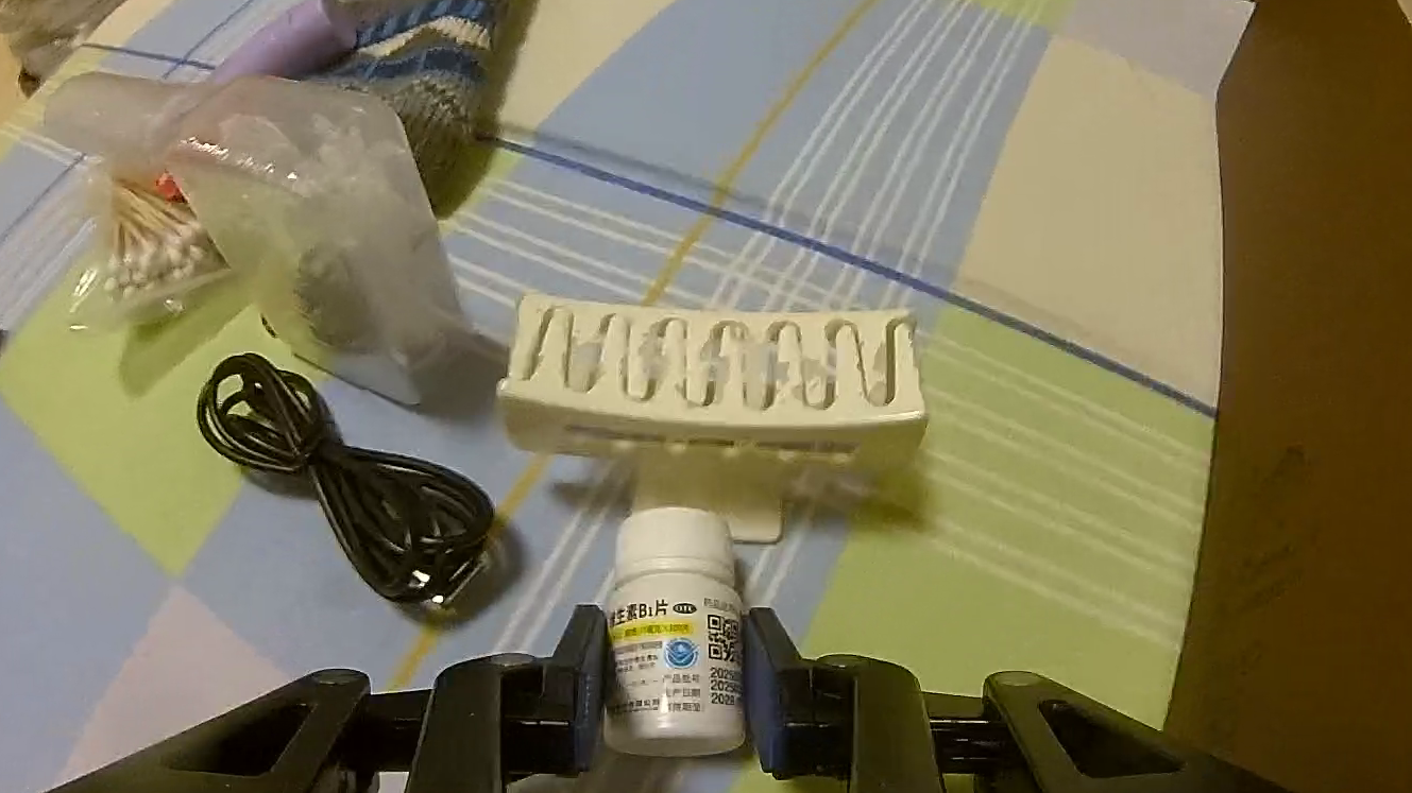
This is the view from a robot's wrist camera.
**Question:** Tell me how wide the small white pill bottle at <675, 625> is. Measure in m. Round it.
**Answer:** 0.02 metres

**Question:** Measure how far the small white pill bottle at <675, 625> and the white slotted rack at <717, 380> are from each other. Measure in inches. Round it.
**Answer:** 2 inches

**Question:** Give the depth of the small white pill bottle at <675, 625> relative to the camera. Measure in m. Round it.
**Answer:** 0.13 metres

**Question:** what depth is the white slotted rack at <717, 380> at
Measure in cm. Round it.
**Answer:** 15 centimetres

